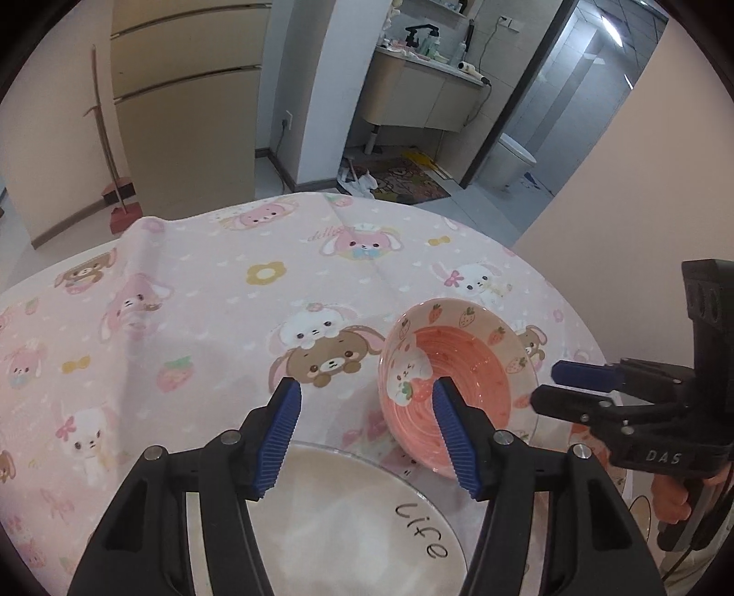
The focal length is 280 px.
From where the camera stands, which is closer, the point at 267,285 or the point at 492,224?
the point at 267,285

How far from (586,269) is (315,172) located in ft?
4.292

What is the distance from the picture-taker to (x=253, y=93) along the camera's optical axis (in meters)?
0.710

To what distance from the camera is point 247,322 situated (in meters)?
0.207

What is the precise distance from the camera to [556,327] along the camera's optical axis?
1.007ft

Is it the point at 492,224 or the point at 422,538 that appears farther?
the point at 492,224

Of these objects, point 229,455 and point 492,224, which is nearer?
point 229,455

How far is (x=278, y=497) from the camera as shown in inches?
5.50

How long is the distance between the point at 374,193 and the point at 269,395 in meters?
1.538

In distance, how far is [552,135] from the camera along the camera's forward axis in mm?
2236

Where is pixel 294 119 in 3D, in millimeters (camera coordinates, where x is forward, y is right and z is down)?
(1086, -342, -899)

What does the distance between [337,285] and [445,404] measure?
16.8 cm

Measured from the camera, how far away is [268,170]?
1.433 m

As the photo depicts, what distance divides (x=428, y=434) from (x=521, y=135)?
11.147 feet

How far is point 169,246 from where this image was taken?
216mm

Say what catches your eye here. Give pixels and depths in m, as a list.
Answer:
- round table (184, 298): 0.199 m
- fridge (184, 115): 0.625 m
- bathroom doorway (552, 103): 1.897 m
- rabbit (408, 373): 0.210 m

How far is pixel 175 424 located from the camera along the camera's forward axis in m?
0.150

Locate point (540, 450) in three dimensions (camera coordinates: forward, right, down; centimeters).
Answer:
(6.8, 5.4, 4.4)
